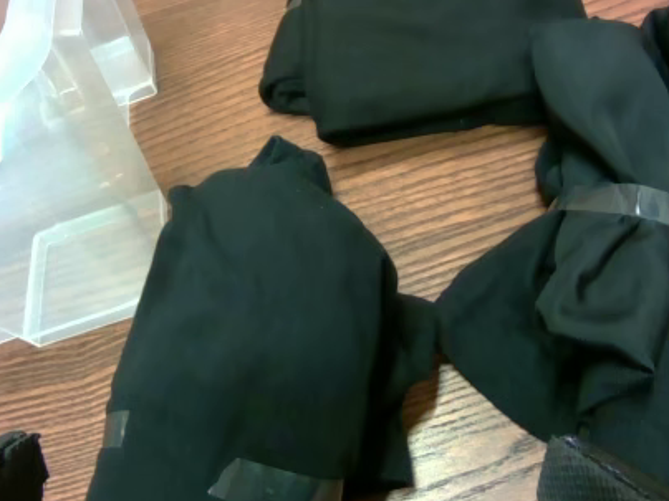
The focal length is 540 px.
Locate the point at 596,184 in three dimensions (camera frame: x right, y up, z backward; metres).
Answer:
(0.102, 0.026, -0.218)

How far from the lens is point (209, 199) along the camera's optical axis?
0.692 feet

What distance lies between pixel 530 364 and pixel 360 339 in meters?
0.075

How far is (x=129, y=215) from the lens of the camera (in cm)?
20.3

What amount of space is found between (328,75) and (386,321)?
0.146 metres

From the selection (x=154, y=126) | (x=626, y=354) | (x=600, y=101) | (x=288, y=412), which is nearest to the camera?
(x=288, y=412)

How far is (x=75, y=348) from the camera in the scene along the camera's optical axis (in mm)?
244

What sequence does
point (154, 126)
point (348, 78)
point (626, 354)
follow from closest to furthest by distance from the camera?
point (626, 354) → point (348, 78) → point (154, 126)

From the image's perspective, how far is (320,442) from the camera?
15.2 cm

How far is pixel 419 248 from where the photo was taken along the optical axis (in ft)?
0.795

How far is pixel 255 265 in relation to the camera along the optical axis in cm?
17.8

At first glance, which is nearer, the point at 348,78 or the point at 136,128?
the point at 348,78

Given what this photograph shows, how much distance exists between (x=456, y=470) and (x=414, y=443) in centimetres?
1.6

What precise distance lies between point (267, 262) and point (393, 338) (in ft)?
0.161

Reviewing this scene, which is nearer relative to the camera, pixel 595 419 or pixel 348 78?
pixel 595 419

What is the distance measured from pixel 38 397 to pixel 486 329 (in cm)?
19.6

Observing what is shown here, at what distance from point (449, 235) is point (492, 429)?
0.087 meters

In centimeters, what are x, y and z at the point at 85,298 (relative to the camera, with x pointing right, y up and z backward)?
(-11.3, -2.2, -23.5)

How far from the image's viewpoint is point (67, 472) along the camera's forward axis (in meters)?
0.209

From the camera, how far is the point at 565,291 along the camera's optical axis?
7.68 inches

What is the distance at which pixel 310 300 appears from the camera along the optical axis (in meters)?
0.167

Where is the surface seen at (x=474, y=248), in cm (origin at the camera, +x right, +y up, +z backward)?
(6.0, 0.1, -23.7)

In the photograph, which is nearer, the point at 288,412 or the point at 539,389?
the point at 288,412
